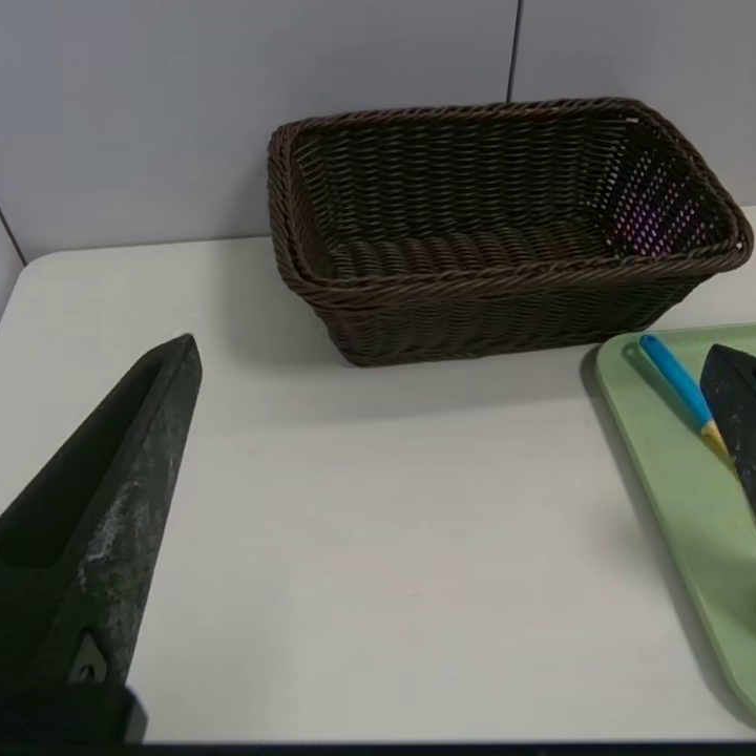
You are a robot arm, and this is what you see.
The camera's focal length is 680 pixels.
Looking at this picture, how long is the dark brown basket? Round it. 29 cm
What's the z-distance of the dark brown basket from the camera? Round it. 57 cm
